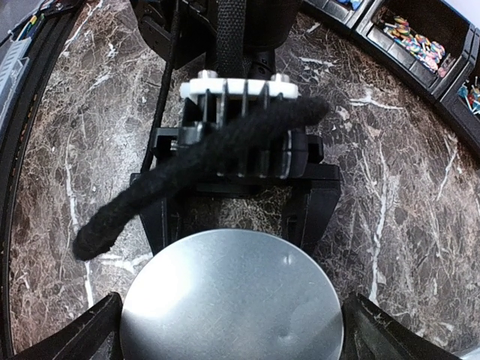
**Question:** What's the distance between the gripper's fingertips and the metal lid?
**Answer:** 13 millimeters

